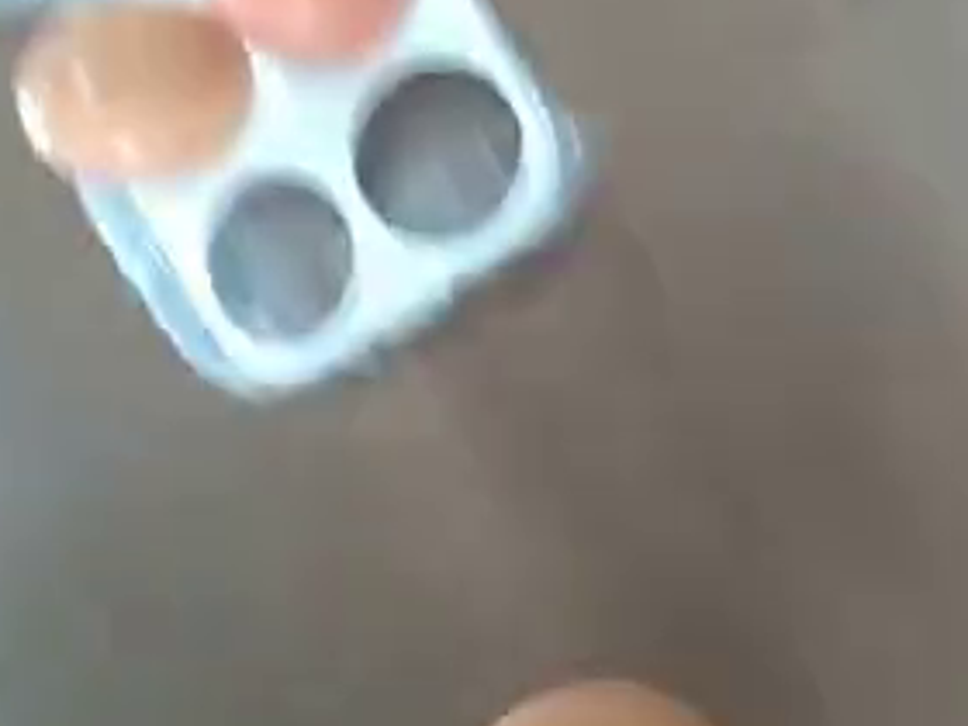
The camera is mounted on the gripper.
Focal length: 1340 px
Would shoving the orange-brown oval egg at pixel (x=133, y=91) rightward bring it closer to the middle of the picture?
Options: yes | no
yes
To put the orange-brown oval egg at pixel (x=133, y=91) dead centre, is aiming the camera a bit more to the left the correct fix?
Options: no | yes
yes
